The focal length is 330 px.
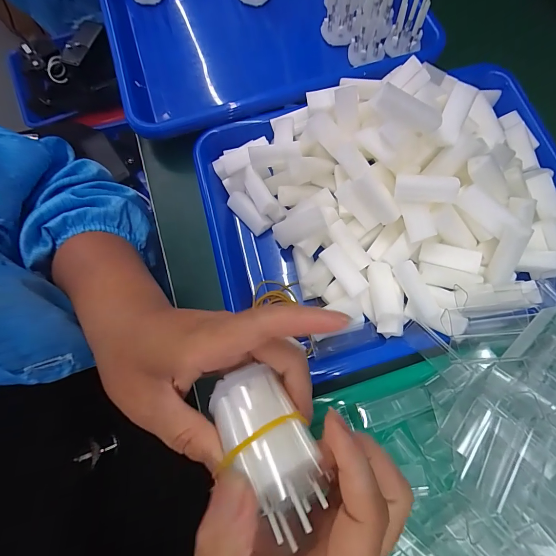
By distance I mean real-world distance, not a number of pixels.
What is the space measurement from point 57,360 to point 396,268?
230 millimetres

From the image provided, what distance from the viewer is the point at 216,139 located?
313mm

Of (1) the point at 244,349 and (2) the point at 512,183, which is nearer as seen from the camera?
(1) the point at 244,349

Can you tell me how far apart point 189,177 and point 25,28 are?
1120 millimetres

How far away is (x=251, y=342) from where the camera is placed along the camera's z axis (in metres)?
0.16

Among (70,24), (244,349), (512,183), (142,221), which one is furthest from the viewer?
(70,24)

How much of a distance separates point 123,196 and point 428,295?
10.86 inches

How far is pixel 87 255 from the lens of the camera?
253mm

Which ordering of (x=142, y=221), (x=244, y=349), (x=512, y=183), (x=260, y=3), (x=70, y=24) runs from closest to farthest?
(x=244, y=349), (x=512, y=183), (x=142, y=221), (x=260, y=3), (x=70, y=24)

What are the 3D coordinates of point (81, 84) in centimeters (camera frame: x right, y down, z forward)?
(-45.3, -45.3, 77.6)

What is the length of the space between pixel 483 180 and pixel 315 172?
0.14 metres

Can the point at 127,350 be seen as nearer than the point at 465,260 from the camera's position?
Yes

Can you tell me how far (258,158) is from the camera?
278mm

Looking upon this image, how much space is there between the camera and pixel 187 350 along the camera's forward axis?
17.0 centimetres

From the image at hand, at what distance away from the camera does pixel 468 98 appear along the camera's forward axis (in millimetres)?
223

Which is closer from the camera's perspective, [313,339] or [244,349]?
[244,349]

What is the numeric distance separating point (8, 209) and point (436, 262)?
0.32 metres

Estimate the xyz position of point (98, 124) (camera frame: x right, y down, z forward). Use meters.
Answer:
(-0.387, -0.340, 0.734)

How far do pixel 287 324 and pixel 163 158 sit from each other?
268 mm

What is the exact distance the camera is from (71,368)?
0.683ft

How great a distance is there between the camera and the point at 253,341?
162 mm

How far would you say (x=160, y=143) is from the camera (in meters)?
0.33

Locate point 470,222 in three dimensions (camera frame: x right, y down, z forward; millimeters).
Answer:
(150, -43, 239)
